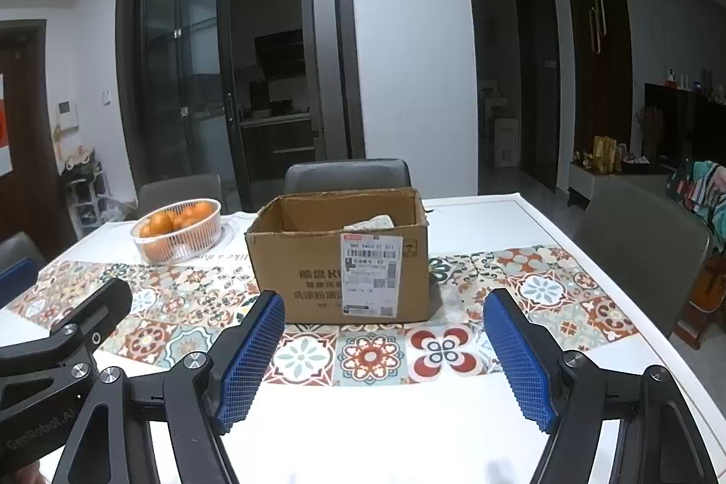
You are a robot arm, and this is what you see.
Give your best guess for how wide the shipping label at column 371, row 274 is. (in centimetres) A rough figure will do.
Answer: 7 centimetres wide.
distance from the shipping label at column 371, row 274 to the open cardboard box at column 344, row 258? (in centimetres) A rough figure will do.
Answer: I'd say 4 centimetres.
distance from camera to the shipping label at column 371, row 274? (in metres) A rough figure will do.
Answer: 0.40 metres or so.
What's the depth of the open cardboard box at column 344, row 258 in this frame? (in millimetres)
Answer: Maybe 389 millimetres.
